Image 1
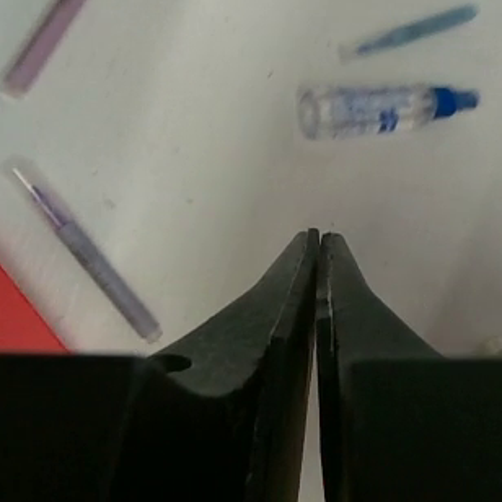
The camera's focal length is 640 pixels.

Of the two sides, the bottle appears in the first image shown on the right.
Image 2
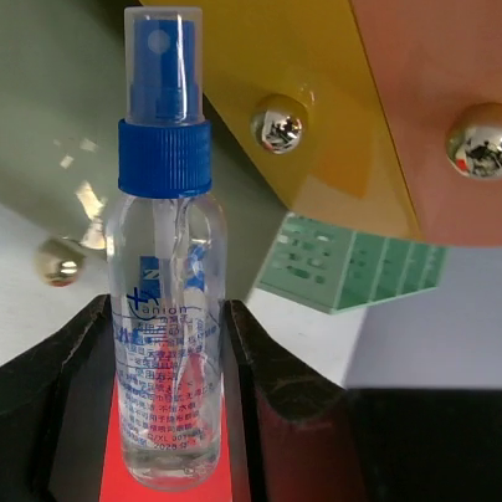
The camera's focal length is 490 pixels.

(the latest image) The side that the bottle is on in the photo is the left.
